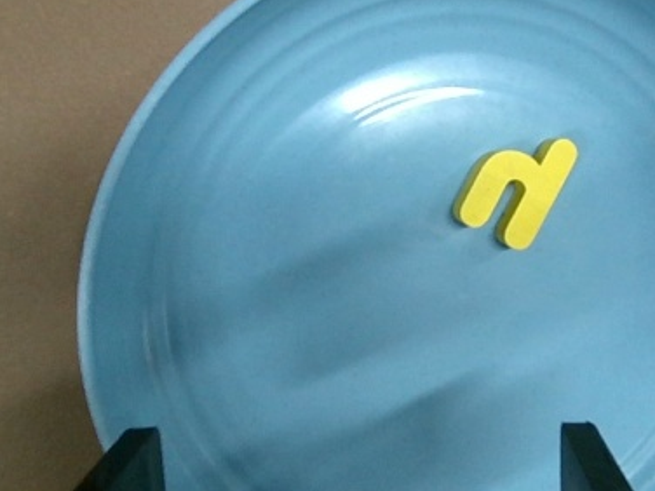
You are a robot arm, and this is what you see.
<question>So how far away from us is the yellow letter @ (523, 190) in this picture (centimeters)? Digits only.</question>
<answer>18</answer>
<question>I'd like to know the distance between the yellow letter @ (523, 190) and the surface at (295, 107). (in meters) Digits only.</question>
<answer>0.07</answer>
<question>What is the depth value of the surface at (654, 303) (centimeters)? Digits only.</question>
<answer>19</answer>
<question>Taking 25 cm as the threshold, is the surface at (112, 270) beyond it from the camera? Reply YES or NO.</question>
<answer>NO</answer>
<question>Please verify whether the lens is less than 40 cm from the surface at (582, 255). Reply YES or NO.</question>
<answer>YES</answer>
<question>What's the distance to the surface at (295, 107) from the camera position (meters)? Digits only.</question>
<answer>0.18</answer>
